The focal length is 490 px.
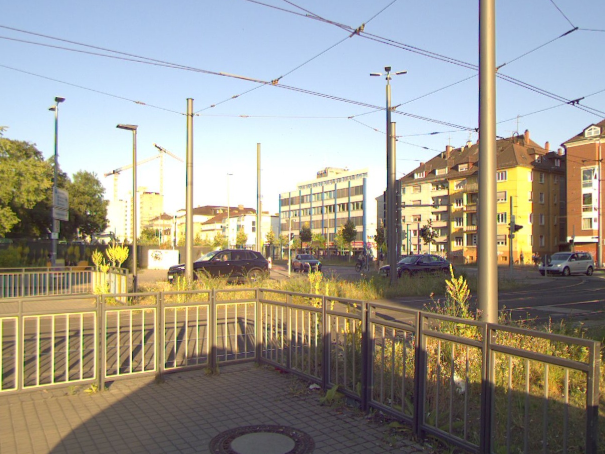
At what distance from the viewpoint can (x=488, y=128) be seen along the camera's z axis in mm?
7049

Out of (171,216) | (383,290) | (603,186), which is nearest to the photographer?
(383,290)

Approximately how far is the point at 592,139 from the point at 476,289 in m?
72.7

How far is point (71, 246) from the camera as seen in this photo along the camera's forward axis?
44.9m

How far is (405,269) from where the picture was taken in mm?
23757

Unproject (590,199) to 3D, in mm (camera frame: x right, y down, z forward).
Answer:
(39662, -3575, 68500)

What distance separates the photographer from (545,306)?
12.4m

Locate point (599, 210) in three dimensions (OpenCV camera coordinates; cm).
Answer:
(4050, -210, 6797)

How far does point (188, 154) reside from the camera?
16604 millimetres

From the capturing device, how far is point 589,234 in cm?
6793

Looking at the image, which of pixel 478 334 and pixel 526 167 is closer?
pixel 478 334

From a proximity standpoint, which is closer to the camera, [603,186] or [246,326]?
[246,326]

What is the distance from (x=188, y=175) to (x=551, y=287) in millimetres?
13895

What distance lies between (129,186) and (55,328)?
515cm

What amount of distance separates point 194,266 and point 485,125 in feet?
38.0

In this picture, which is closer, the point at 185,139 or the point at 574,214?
the point at 185,139

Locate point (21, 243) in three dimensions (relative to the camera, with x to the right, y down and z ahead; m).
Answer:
(-24.23, 1.40, 42.20)

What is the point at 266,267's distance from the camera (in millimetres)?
18893

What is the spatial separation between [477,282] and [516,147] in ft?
265

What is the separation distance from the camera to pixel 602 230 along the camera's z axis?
67.6 meters

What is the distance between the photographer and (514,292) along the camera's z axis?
16.4 metres

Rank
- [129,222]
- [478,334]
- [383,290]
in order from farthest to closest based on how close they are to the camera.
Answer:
1. [383,290]
2. [129,222]
3. [478,334]

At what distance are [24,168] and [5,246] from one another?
17.9 m
